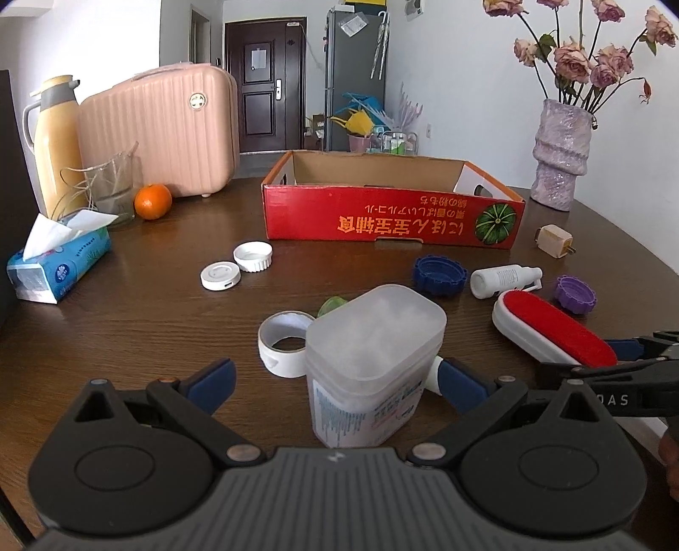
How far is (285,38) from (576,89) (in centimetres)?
446.6

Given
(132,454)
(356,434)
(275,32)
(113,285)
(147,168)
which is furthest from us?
(275,32)

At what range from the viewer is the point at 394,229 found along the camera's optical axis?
0.367m

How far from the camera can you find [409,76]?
1.948 metres

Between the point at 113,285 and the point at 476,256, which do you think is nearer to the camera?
the point at 113,285

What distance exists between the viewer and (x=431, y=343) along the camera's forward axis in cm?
13.6

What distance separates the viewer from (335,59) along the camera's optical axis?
2.392m

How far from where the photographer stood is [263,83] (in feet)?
12.486

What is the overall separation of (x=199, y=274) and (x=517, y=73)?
1236 mm

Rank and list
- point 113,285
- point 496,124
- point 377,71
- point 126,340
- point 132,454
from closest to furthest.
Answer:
point 132,454 → point 126,340 → point 113,285 → point 496,124 → point 377,71

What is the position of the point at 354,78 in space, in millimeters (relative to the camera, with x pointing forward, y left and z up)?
(2519, -153, 1904)

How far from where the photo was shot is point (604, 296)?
29.5 cm

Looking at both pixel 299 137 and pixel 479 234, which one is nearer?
pixel 479 234

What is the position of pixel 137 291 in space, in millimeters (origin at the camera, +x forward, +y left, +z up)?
(284, 209, -9)

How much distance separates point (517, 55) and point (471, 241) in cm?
50.2

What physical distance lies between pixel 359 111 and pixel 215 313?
8.487 ft

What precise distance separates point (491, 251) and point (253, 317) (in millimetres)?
301

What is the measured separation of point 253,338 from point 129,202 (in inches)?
14.71

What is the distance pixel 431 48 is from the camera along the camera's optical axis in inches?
58.85

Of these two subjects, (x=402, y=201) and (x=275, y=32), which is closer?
(x=402, y=201)

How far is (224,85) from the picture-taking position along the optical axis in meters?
0.414

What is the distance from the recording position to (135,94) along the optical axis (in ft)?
1.215

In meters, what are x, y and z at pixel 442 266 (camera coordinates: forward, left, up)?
(0.310, -0.106, 0.016)
